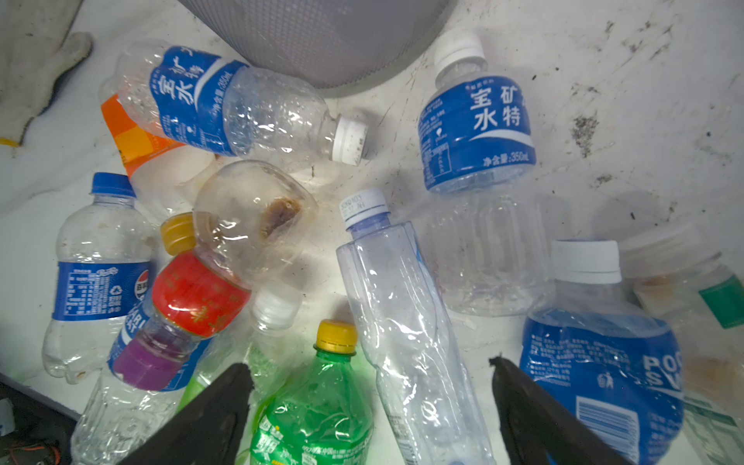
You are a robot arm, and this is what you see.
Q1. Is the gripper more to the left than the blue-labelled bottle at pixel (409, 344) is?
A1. Yes

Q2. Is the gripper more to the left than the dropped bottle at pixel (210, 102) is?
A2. No

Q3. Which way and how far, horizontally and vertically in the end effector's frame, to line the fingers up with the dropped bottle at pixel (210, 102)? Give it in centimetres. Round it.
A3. Left by 10 cm, up by 8 cm

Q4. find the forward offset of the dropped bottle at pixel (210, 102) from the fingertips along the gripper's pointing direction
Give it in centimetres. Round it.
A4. Around 12 cm

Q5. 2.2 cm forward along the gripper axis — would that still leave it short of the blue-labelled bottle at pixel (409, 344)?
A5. Yes

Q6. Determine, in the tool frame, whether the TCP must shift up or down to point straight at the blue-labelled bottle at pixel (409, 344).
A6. Down

